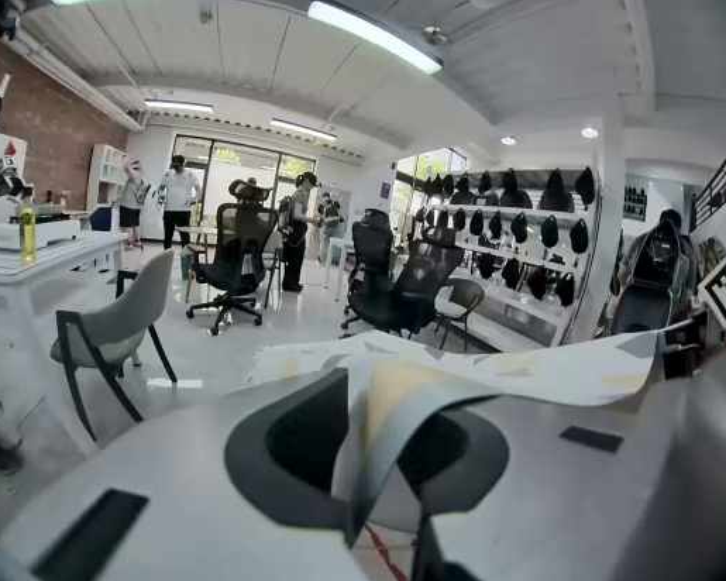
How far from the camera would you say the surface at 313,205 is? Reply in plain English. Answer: From the viewpoint of this photo, the surface at 313,205 is 4.71 m away.
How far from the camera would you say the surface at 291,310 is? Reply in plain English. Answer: From the viewpoint of this photo, the surface at 291,310 is 2.17 m away.
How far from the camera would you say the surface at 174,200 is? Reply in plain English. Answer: From the viewpoint of this photo, the surface at 174,200 is 2.34 m away.
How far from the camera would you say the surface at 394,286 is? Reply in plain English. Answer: From the viewpoint of this photo, the surface at 394,286 is 1.84 m away.
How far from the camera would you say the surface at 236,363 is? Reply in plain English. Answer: From the viewpoint of this photo, the surface at 236,363 is 1.25 m away.
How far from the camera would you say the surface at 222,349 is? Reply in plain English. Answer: From the viewpoint of this photo, the surface at 222,349 is 1.34 m away.
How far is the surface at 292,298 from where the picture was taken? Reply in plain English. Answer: The range from the camera to the surface at 292,298 is 2.51 m.
